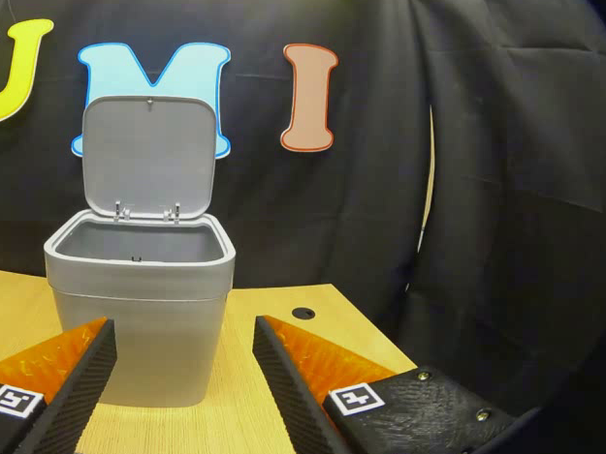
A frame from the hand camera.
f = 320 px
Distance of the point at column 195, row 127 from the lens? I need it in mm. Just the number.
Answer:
385
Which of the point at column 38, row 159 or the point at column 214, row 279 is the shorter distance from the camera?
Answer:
point at column 214, row 279
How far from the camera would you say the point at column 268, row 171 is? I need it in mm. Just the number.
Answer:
709
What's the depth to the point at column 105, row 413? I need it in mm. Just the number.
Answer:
286
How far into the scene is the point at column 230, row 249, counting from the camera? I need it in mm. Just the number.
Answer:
325
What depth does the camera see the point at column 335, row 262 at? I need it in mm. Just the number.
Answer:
877
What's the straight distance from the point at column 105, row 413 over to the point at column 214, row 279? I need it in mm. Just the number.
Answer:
293
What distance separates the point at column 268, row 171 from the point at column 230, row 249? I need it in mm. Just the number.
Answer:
421
